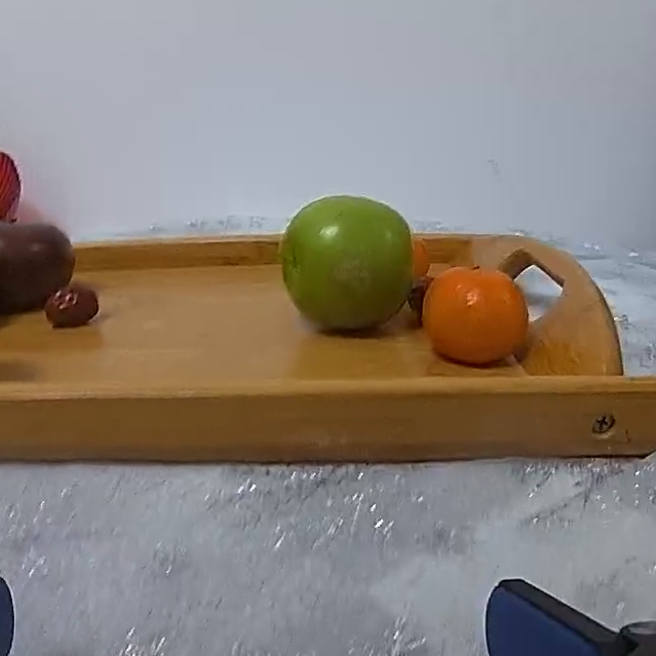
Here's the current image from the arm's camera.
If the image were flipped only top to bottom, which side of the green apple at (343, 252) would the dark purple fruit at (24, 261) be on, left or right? Left
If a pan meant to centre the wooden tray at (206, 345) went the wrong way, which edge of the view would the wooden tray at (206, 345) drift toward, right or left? Left
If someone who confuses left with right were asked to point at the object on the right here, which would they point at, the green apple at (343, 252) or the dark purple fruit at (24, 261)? The dark purple fruit
